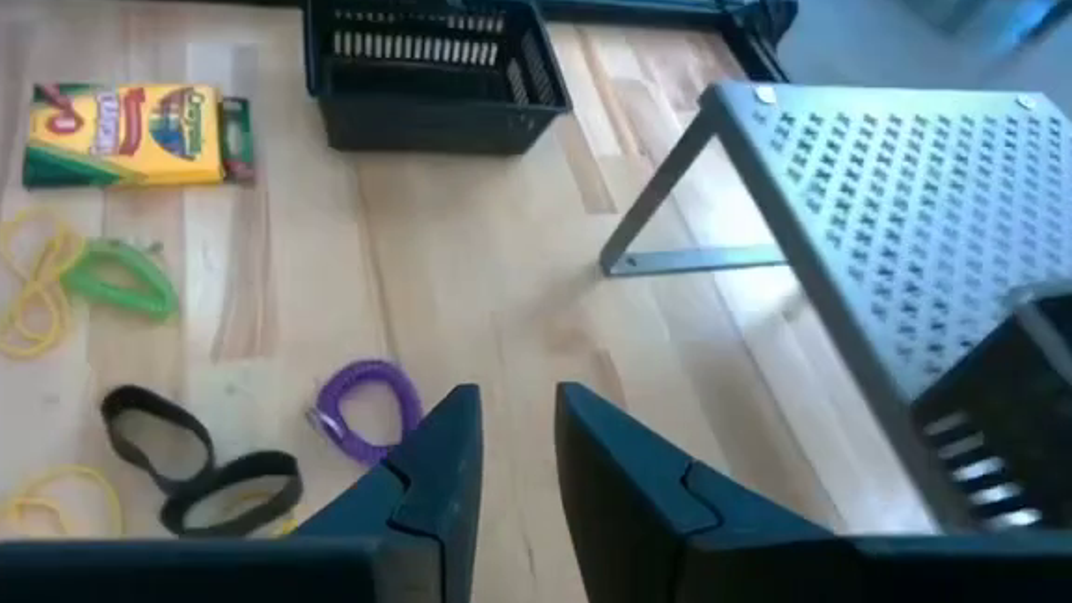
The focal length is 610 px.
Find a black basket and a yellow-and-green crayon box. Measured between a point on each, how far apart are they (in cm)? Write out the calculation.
Black basket: pixel (432, 79), depth ≈ 43.1 cm
Yellow-and-green crayon box: pixel (118, 134), depth ≈ 33.4 cm
Difference in the image plane ≈ 18.1 cm
Depth difference = 43.1 - 33.4 = 9.7 cm
Straight-line distance = sqrt(difference in the image plane^2 + depth difference^2) = sqrt(18.1^2 + 9.7^2) = 20.5 cm
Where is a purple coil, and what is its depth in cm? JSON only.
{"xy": [361, 373], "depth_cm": 29.7}
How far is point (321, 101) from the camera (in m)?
0.336
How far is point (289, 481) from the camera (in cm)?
25.6
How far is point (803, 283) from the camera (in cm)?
22.7
